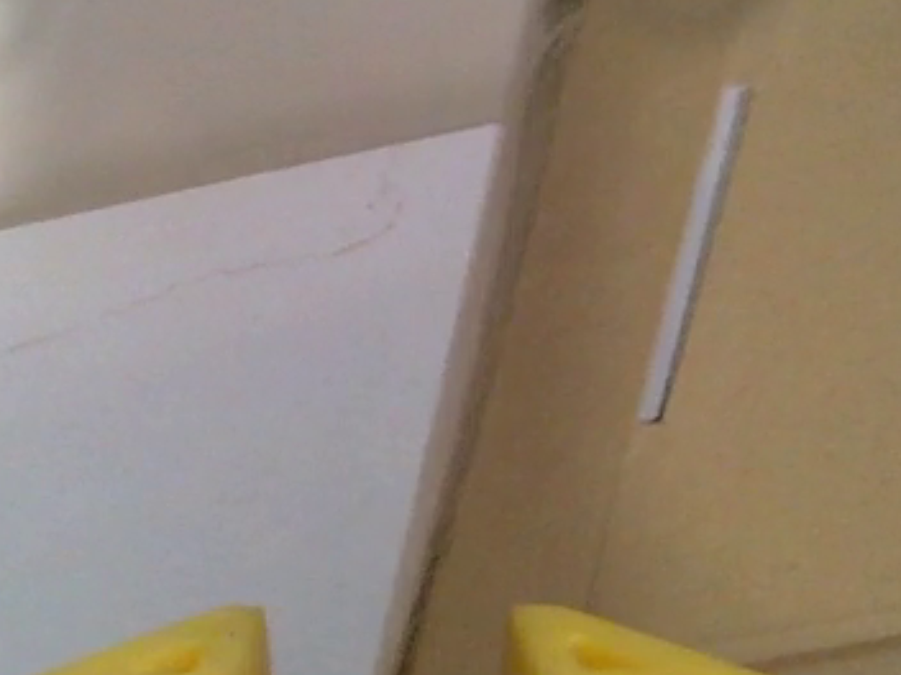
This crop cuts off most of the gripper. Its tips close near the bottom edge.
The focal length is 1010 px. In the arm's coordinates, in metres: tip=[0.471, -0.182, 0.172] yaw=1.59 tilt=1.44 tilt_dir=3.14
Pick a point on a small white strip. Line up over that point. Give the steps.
Small white strip: pixel (735, 98)
Spot straight below the gripper: below the picture
Offset right in the picture ≈ 0.058 m
Offset up in the picture ≈ 0.099 m
Picture right, in the arm's axes = (cos(yaw), sin(yaw)) = (cos(1.59), sin(1.59)) = (-0.019, 1.000)
Picture up, in the arm's axes = (-sin(yaw), cos(yaw)) = (-1.000, -0.019)
Move = offset right · picture right + offset up · picture up = 0.058 · (-0.019, 1.000) + 0.099 · (-1.000, -0.019) = (-0.100, 0.056) m
New position = tip + move = (0.471, -0.182) + (-0.100, 0.056) = (0.371, -0.126) m
Distance to move = √((-0.100)² + 0.056²) = 0.115 m
Already lined up (within 0.02 m)? 0.115 ≥ 0.02, so no
